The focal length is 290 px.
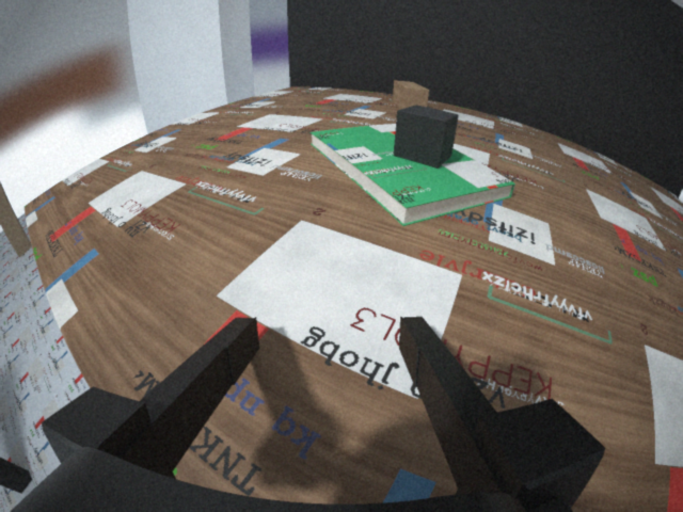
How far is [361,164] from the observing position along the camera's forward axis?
0.272 meters

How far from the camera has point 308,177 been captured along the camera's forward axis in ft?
0.948

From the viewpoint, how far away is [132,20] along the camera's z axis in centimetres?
85.9

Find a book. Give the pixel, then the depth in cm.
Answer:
(407,178), 25.1 cm

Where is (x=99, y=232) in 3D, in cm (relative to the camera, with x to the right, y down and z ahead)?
(-24.7, -2.4, 22.1)

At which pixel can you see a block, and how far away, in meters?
(409, 94), 0.524 meters

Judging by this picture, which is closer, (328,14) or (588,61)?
(588,61)

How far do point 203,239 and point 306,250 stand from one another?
8.6cm

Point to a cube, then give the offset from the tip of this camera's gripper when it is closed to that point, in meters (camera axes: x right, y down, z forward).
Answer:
(425, 134), offset (0.089, -0.156, 0.124)

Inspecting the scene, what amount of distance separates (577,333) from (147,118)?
1.873 meters

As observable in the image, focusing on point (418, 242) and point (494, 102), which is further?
point (494, 102)

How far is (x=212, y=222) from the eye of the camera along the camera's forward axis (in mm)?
227

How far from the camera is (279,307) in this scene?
161 mm

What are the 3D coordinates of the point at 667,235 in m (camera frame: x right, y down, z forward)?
(0.508, -0.032, 0.238)

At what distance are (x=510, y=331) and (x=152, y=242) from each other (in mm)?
272

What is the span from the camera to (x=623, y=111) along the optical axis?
416 mm

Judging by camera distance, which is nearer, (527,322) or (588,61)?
(527,322)

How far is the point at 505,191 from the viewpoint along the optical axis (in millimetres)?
262

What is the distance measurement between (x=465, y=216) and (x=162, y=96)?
1.512 meters

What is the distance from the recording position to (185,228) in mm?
221
